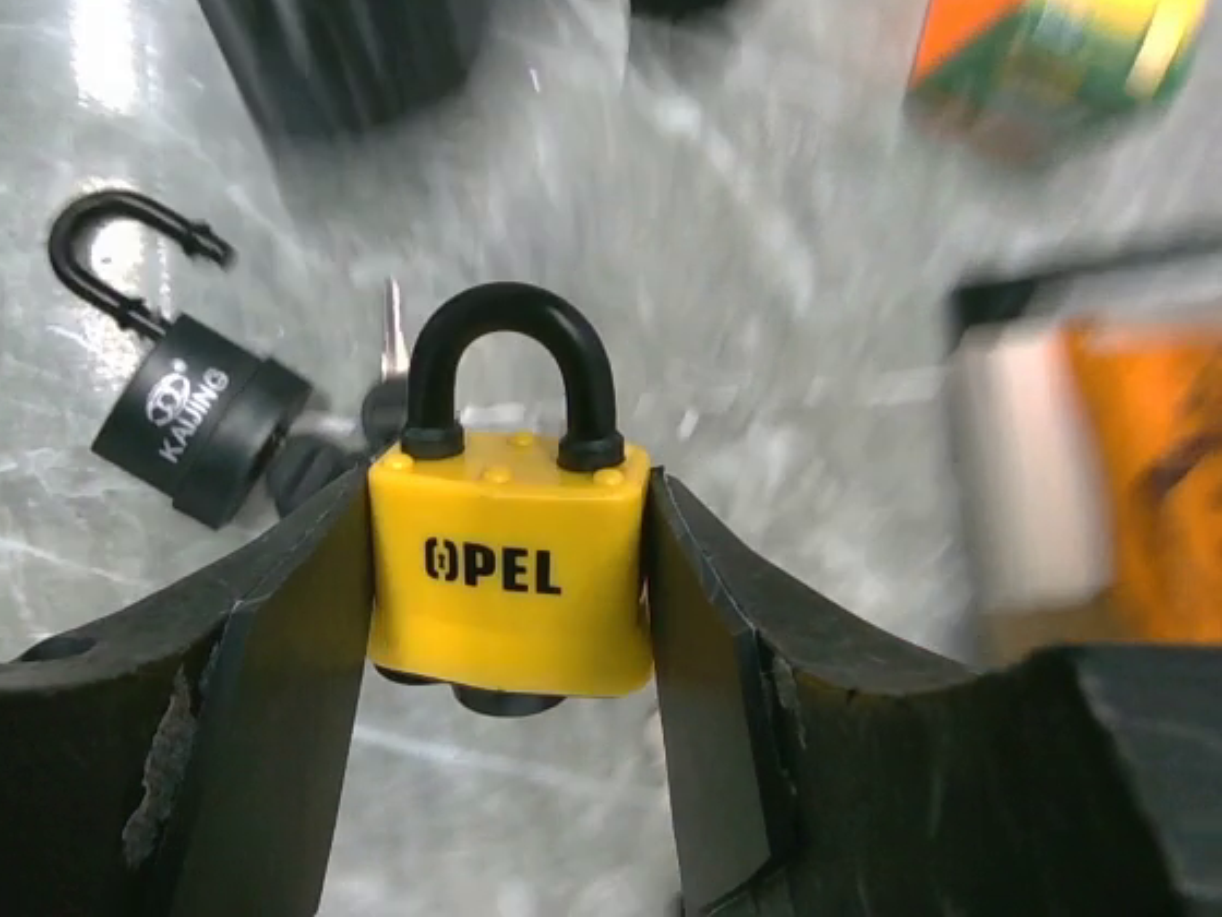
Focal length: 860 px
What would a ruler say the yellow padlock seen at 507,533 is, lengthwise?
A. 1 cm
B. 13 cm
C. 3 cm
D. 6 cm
D
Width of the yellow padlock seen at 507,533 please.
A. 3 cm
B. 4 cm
B
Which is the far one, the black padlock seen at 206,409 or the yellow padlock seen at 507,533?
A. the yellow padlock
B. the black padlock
B
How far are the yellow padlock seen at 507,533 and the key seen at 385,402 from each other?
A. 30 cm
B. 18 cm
B
